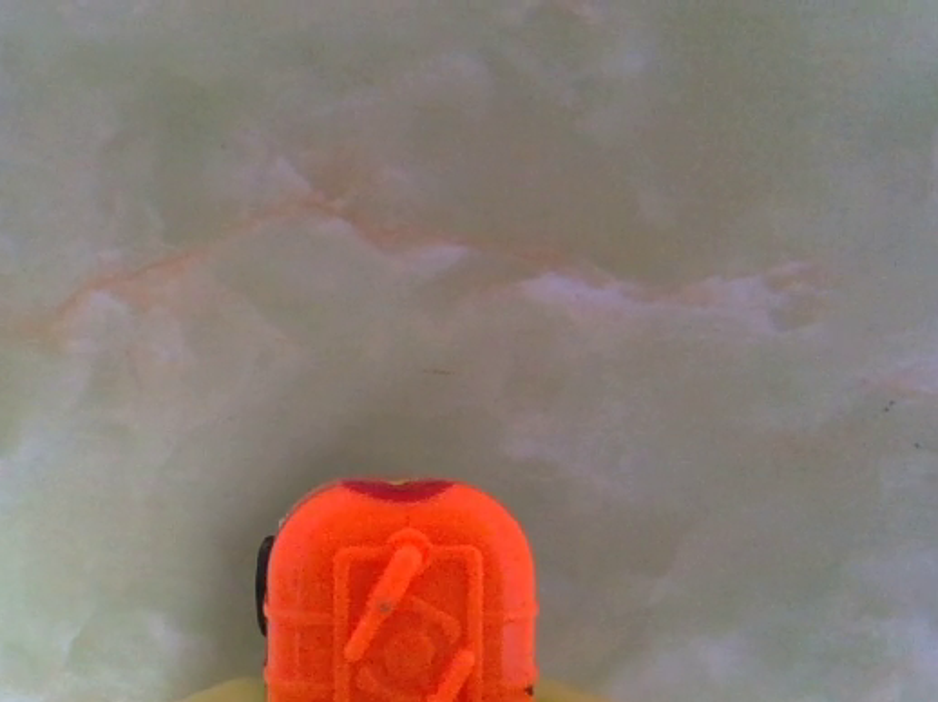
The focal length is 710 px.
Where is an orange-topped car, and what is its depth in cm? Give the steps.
Location: (399, 661)
Opposite edges: (267, 641), (535, 641)
Size in the image = 535 − 267 = 268 px
Actual size ≈ 2.4 cm
Depth = focal length × actual size ÷ size in the image = 710 × 2.4 ÷ 268 = 6.4 cm
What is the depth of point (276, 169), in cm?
10.1
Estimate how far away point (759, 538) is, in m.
0.096
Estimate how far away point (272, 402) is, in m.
0.099
